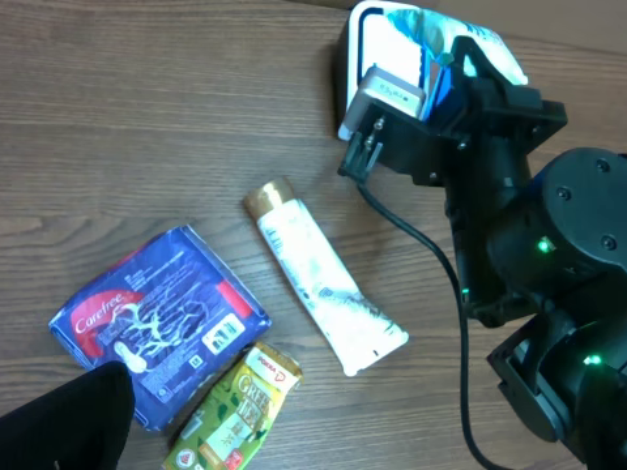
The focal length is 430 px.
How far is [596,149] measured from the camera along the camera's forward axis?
7.21 inches

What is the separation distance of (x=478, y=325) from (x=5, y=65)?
55.0cm

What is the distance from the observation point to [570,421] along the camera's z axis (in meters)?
0.216

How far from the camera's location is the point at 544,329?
0.724 ft

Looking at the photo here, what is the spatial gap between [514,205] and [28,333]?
407mm

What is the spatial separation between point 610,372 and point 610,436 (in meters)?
0.012

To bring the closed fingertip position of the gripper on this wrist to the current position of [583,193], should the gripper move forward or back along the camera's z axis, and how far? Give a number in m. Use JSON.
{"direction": "forward", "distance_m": 0.082}

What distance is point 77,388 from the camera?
0.080 metres

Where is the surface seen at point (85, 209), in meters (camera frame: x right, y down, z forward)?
(-0.212, -0.024, 0.413)

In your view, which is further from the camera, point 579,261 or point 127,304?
point 127,304

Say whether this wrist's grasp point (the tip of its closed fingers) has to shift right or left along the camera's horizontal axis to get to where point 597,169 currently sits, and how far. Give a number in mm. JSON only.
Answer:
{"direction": "right", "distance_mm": 121}

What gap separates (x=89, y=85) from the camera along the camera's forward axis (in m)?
0.430

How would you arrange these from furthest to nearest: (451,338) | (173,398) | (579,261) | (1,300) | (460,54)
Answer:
(451,338) > (1,300) > (173,398) > (460,54) > (579,261)

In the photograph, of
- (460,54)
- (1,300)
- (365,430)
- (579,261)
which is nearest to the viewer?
(579,261)

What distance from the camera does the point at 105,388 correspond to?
3.32 inches

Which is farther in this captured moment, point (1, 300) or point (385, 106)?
point (1, 300)

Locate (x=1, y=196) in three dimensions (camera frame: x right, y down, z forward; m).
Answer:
(-0.278, -0.034, 0.400)

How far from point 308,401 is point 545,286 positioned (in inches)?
11.46

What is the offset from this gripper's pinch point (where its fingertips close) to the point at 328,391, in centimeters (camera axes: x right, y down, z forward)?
(0.9, 12.6, 34.0)

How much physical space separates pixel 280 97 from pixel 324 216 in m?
0.140

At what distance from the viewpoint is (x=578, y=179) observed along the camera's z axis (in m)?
0.179

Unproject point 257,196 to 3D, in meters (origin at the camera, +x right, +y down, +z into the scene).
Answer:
(-0.052, -0.037, 0.410)

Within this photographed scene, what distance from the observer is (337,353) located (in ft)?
1.389

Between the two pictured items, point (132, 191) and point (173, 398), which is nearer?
point (173, 398)

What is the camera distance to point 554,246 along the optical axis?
18.0 cm

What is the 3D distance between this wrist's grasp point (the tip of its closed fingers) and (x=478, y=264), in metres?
0.180

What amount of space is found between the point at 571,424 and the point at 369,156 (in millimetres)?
200
